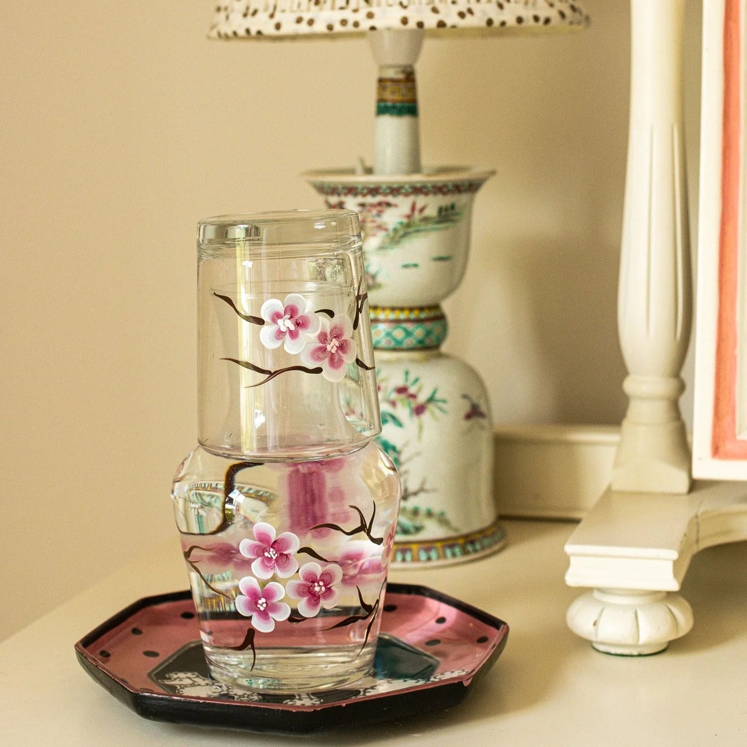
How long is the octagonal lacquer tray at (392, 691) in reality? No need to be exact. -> 6 in
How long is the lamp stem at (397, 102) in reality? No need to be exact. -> 3 in
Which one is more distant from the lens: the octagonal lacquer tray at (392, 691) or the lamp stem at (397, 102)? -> the lamp stem
